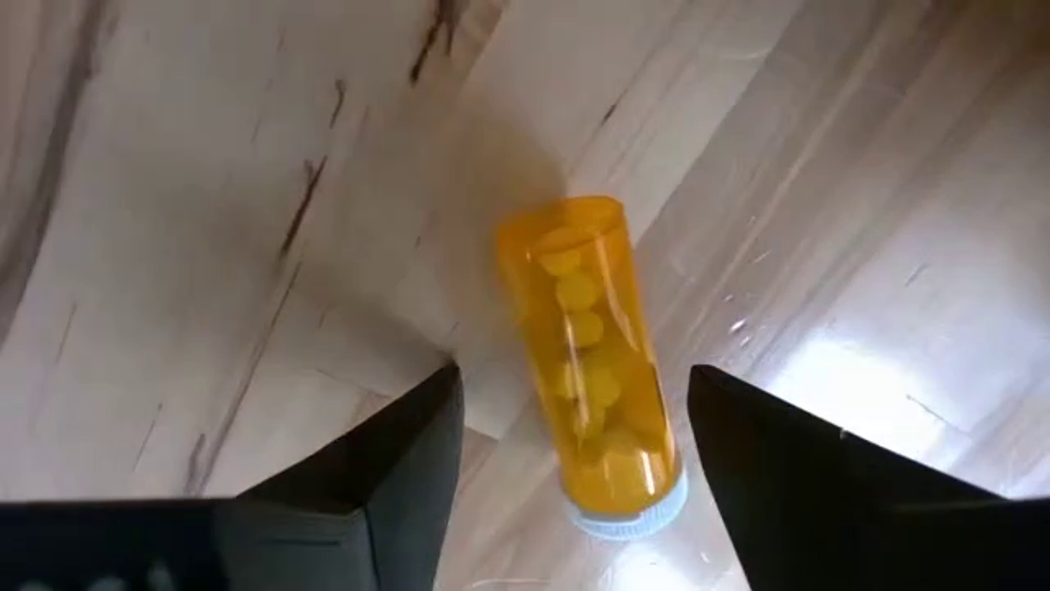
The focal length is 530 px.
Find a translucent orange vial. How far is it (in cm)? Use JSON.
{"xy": [563, 243], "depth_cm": 8.6}
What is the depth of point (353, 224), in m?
0.089
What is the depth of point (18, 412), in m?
0.088
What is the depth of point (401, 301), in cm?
9.6
